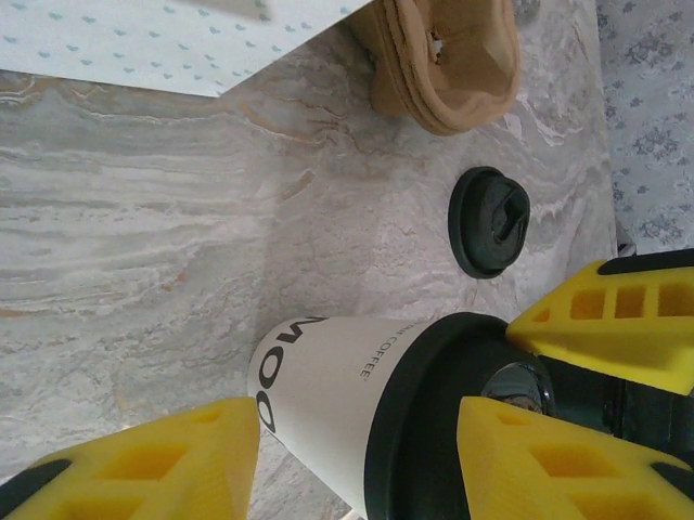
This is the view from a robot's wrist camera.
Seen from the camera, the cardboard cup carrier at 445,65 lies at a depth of 10.9 inches.
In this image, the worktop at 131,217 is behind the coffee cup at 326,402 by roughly 1.0 inches.
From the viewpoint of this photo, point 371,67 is 10.3 inches away.
